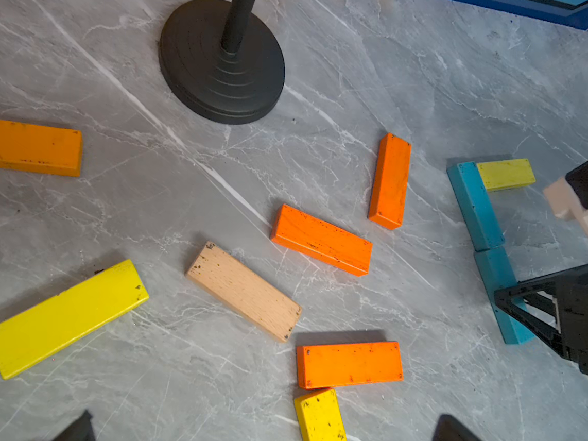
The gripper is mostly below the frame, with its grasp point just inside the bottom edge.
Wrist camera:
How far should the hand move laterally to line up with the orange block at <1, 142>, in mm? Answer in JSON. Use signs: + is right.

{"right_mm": -176}

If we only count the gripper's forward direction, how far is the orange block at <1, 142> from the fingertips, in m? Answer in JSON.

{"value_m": 0.169}

